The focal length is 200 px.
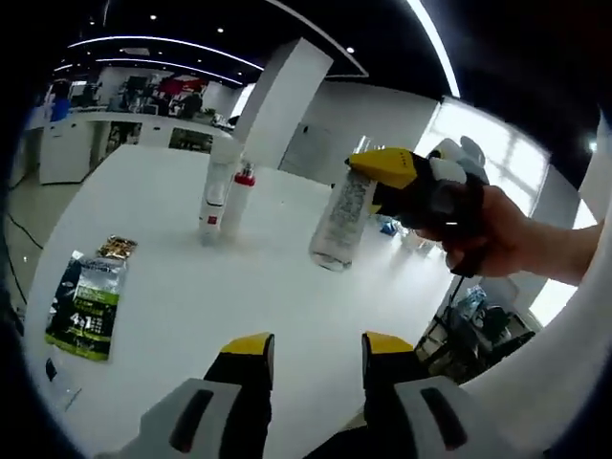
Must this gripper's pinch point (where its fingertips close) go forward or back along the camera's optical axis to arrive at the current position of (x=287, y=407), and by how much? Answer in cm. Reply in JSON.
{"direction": "forward", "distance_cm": 3.7}

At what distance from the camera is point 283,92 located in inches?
89.40

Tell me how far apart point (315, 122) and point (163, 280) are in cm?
342.9

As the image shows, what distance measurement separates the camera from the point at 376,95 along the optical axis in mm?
2375

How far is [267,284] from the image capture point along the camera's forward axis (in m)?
0.34

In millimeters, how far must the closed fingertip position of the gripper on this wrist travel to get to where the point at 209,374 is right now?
74

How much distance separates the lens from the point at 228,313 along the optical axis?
0.808 feet

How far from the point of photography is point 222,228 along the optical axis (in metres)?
0.41

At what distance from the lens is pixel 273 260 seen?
0.42m

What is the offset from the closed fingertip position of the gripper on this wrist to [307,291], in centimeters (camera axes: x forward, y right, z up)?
(25.1, -1.2, -4.2)

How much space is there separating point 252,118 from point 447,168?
288.4 centimetres

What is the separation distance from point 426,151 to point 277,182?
2062 mm

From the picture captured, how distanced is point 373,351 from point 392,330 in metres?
0.34

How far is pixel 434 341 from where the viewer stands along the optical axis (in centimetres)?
149.5

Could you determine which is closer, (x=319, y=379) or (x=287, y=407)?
(x=287, y=407)

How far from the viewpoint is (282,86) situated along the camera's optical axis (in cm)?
219.6

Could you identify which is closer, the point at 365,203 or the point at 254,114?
the point at 365,203

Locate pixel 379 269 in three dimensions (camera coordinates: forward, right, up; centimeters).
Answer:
(63.7, 21.0, -8.8)

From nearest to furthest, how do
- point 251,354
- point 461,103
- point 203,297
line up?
point 251,354, point 203,297, point 461,103

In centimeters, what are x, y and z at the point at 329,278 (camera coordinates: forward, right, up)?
(45.1, 3.2, -8.2)

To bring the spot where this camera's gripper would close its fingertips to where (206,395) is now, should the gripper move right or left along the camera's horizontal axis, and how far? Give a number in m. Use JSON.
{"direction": "left", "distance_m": 0.036}

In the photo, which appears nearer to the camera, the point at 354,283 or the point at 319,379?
the point at 319,379

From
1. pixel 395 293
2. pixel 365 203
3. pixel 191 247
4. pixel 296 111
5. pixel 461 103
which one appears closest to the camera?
pixel 365 203

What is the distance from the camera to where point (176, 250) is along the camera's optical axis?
11.65 inches

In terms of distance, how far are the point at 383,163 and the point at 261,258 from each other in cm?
33.8

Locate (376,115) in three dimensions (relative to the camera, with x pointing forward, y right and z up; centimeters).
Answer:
(240.6, 88.1, 183.4)

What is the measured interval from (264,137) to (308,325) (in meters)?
2.88
